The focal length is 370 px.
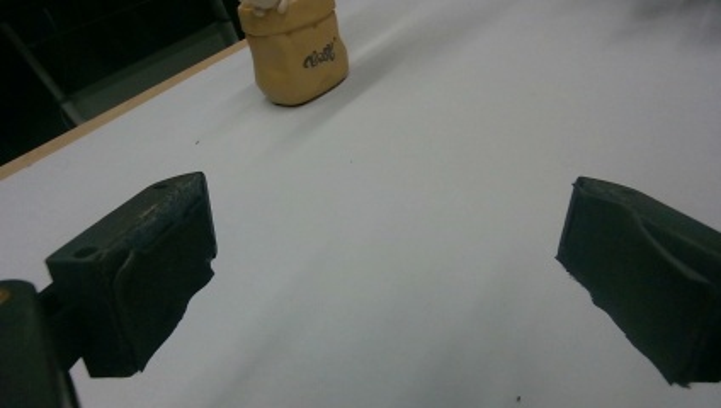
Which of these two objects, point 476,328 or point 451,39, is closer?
point 476,328

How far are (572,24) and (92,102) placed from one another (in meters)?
1.67

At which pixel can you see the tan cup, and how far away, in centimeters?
[293,55], 28.9 centimeters

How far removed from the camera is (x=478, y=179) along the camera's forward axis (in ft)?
0.69

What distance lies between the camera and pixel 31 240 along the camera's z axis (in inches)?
9.85

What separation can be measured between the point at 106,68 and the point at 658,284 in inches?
71.68

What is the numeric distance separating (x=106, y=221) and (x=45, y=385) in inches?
1.36

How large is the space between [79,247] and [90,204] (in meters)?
0.25

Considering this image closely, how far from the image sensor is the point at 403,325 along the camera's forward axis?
0.15 meters

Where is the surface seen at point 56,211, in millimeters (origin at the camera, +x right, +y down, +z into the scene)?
(-226, 6, 272)

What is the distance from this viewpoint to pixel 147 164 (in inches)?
11.74

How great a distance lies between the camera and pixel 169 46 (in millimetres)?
1592

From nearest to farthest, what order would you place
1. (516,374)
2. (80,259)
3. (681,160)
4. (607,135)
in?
(80,259), (516,374), (681,160), (607,135)

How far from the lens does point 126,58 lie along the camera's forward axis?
1.49 metres

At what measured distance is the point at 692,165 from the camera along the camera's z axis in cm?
18.8

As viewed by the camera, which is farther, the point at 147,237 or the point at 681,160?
the point at 681,160

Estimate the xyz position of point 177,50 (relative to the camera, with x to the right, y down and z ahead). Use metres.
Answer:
(-0.808, -0.681, 1.619)

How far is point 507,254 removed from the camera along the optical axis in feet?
0.56
